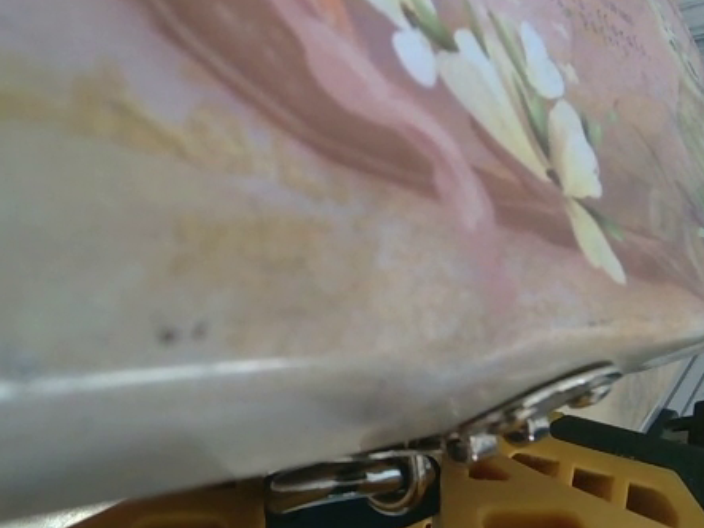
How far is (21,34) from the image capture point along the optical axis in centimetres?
3.3

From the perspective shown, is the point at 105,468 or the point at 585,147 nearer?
the point at 105,468

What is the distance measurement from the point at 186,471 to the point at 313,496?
0.102 ft

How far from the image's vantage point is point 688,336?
8.1 cm

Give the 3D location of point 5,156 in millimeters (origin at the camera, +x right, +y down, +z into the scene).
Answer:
(-17, -5, 30)

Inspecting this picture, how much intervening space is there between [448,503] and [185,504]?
0.102ft

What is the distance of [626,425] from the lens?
1.482 feet

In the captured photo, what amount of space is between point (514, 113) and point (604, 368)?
0.098ft

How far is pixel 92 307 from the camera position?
3.2 cm

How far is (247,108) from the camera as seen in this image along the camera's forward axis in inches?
1.58

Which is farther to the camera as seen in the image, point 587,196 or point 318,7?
point 587,196

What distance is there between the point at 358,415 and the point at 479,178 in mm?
24

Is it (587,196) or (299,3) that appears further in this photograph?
(587,196)

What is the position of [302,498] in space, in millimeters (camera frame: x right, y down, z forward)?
(-6, 27, 71)

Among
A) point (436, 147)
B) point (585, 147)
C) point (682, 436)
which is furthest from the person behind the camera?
point (682, 436)

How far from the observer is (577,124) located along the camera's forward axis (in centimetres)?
7.4

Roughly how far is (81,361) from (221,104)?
0.02 m

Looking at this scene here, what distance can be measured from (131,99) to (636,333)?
59 millimetres

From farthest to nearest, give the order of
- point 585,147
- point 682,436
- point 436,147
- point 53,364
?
point 682,436 → point 585,147 → point 436,147 → point 53,364

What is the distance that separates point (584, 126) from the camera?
76mm

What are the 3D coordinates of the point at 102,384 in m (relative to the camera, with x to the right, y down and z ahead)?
(-0.013, 0.006, 0.032)

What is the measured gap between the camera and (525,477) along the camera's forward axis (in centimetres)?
7.9

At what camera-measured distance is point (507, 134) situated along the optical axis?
0.06 metres
